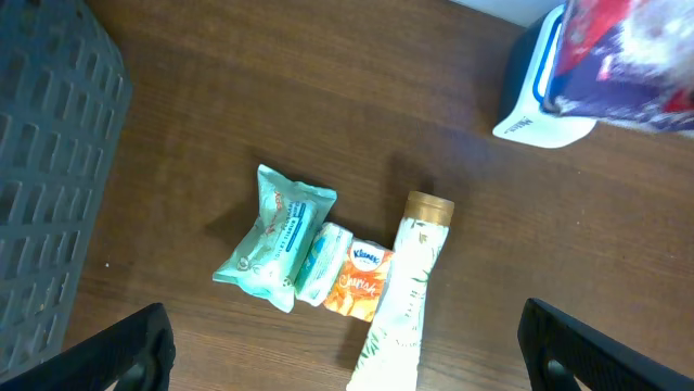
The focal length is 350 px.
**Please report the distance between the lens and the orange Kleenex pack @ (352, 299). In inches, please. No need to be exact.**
14 in.

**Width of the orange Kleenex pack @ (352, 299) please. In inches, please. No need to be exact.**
2 in.

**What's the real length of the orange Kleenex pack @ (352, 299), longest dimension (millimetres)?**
74 mm.

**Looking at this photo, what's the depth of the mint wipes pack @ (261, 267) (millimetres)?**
319 mm.

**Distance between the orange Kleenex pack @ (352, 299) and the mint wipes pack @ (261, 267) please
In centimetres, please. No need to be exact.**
9 cm.

